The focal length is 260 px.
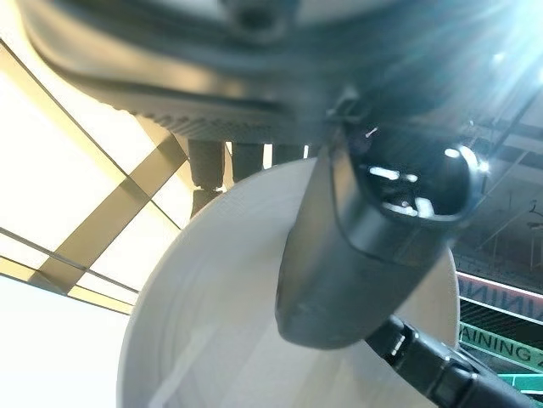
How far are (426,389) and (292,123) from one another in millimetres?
124

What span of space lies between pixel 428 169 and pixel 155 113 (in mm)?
63

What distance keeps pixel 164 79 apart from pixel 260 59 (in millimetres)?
21

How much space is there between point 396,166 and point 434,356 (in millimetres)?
102

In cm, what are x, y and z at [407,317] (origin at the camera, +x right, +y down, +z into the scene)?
(6.2, 5.0, 13.1)

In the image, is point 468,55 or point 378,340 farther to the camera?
point 378,340

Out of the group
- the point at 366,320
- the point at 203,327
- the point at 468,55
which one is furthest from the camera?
the point at 203,327

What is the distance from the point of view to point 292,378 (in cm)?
11.9

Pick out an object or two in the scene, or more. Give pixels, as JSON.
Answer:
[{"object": "plate", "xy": [213, 332]}]

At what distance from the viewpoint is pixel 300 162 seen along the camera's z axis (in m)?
0.091

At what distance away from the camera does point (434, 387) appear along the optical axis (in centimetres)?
11.2

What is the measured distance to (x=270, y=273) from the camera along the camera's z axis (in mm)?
120

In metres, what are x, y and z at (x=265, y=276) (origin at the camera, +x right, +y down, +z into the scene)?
(-0.008, 0.027, 0.120)

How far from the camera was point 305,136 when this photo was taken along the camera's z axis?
6.4 centimetres

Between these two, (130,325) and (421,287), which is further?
(421,287)

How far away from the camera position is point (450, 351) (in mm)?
113

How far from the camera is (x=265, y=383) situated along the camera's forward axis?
11.8cm

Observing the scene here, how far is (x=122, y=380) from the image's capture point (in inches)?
3.12
